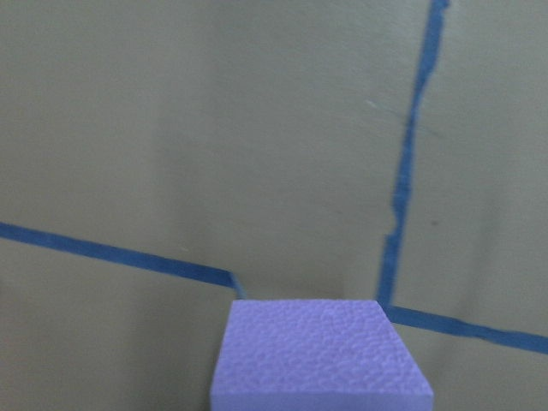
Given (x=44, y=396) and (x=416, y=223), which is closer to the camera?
(x=416, y=223)

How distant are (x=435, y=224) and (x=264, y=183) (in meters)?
0.10

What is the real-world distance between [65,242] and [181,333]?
0.09 metres

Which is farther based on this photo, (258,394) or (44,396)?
(44,396)

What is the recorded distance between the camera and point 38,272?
253 millimetres

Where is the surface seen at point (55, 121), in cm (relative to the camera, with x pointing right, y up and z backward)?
(-13.8, 5.2, -24.9)

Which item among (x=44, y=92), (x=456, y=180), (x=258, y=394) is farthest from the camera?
(x=44, y=92)

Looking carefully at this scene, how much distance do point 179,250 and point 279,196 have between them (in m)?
0.07

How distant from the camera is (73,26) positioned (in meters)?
0.25

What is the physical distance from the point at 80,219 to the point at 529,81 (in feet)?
0.92

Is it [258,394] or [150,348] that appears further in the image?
[150,348]

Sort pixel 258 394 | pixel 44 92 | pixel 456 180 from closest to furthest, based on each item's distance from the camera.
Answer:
pixel 258 394 < pixel 456 180 < pixel 44 92

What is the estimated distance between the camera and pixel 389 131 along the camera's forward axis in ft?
0.76

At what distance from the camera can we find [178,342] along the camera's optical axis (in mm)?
246

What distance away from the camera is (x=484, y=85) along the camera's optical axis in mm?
225

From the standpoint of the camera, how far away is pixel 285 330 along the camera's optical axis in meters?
0.17

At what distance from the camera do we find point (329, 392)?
5.51 inches

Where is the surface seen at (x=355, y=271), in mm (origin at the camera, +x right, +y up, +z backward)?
(48, -40, -235)

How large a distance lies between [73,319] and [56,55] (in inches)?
6.58

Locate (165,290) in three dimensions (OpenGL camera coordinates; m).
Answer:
(-0.068, -0.054, -0.246)

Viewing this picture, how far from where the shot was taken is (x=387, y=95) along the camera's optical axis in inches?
9.07

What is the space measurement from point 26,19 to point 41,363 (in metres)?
0.22

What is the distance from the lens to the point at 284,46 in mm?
235
